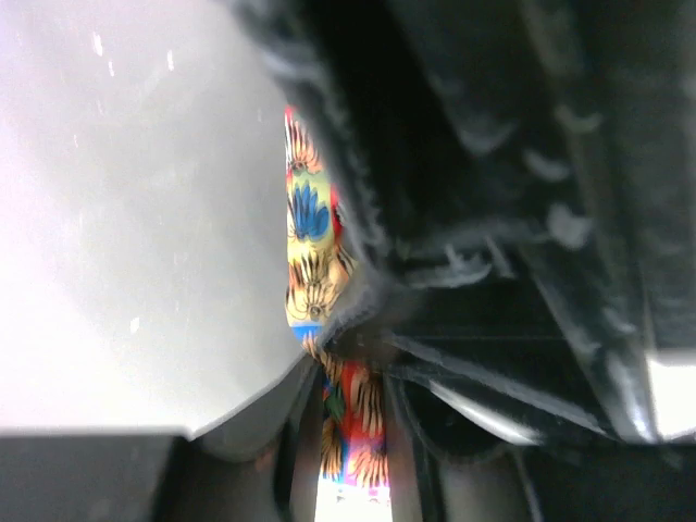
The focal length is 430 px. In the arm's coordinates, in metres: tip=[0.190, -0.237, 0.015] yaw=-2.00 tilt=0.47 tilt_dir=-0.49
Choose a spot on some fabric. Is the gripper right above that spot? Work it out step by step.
Fabric: pixel (320, 265)
Going straight down, the gripper lands at: (356, 316)
Gap right in the image ≈ -0.012 m
Gap up in the image ≈ 0.023 m
Image right, in the arm's axes = (cos(yaw), sin(yaw)) = (cos(-2.00), sin(-2.00)) = (-0.416, -0.909)
Image up, in the arm's axes = (-sin(yaw), cos(yaw)) = (0.909, -0.416)
Move = gap right · image right + gap up · image up = -0.012 · (-0.416, -0.909) + 0.023 · (0.909, -0.416) = (0.026, 0.001) m
Target = tip + move = (0.190, -0.237) + (0.026, 0.001) = (0.216, -0.236) m
Distance to move = √(0.026² + 0.001²) = 0.026 m
Lined up (within 0.02 m)? 0.026 ≥ 0.02, so no
